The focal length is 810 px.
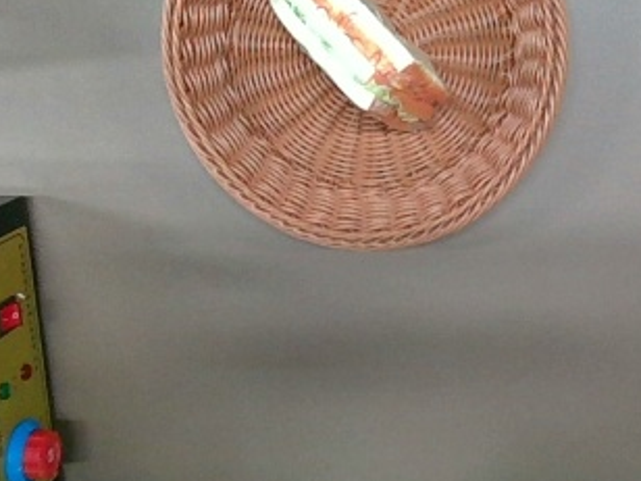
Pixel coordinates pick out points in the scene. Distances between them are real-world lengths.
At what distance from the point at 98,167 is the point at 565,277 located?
395 millimetres

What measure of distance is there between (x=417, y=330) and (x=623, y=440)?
213mm

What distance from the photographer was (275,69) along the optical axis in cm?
64.0

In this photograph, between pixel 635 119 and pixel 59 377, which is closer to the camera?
pixel 635 119

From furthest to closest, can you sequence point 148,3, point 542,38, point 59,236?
1. point 59,236
2. point 148,3
3. point 542,38

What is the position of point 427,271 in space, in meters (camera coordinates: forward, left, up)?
(0.675, -0.091, -0.026)

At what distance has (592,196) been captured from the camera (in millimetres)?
640

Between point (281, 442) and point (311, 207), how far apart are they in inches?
9.06

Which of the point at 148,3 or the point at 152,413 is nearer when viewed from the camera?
the point at 148,3

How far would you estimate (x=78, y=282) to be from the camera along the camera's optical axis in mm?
720

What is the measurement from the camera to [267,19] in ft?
2.069

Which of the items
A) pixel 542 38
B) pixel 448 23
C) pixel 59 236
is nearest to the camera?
pixel 542 38

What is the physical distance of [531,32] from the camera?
1.895 feet

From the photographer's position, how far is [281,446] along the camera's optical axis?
2.411 ft

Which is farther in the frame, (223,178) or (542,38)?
(223,178)

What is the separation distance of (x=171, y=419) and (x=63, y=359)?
107 millimetres

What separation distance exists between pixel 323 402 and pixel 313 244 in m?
0.145

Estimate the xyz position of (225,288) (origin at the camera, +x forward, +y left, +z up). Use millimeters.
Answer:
(704, 78, -41)

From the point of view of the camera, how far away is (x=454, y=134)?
0.628m

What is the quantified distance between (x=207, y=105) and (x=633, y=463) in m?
0.479

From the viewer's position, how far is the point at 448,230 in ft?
1.993

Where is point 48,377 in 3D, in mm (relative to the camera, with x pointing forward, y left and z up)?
(745, 234, -121)

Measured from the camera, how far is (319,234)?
2.045 feet
